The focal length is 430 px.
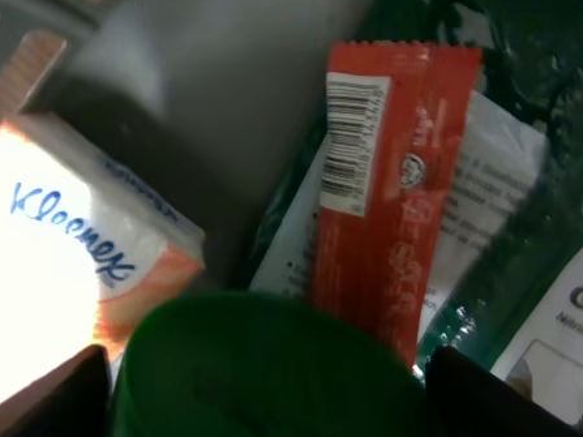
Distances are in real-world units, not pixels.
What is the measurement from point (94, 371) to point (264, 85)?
0.078 m

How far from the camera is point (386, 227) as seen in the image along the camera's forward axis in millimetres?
102

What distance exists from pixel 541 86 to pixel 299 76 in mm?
61

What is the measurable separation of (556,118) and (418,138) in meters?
0.042

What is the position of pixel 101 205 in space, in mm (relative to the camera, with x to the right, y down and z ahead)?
(-41, -3, 88)

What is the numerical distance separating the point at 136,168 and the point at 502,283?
0.334 feet

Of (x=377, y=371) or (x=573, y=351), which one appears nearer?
(x=377, y=371)

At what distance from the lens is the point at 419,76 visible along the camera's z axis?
96mm

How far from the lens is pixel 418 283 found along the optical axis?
0.343 feet

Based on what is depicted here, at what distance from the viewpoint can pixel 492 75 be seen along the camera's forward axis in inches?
4.24

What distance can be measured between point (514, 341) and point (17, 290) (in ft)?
0.410

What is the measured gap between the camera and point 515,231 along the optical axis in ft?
0.372

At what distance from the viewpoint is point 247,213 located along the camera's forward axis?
116 millimetres

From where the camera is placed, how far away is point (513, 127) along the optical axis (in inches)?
4.31

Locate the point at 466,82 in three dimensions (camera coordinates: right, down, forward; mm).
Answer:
(39, -30, 97)

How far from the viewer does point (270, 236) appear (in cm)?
11.5

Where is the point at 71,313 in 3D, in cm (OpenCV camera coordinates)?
(-5.0, 2.2, 9.2)

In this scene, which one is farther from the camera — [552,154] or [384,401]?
[552,154]

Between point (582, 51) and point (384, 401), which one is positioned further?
point (582, 51)

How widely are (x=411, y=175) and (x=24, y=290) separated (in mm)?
91

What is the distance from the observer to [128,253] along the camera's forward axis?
0.296 feet
